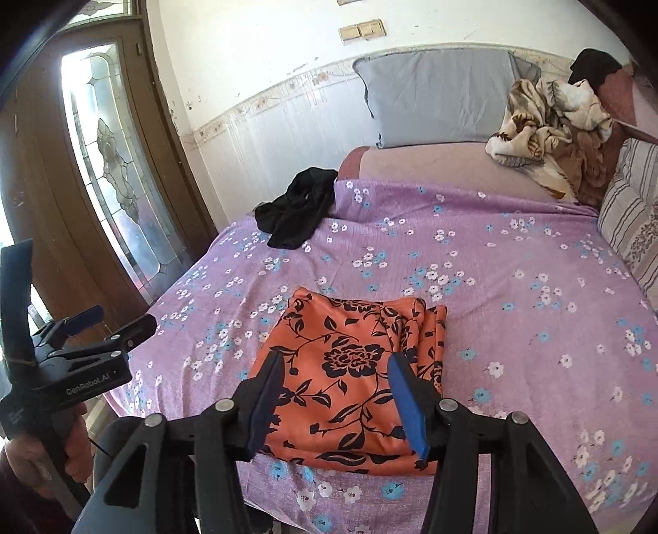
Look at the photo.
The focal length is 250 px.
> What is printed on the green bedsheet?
The bedsheet is purple rather than green, and it is printed with small white and blue flowers.
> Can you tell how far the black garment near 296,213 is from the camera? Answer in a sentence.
The camera sees the black garment near 296,213 at a depth of 0.756 m.
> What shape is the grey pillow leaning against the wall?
Roughly rectangular
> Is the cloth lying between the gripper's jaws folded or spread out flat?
It is folded into a compact bundle.
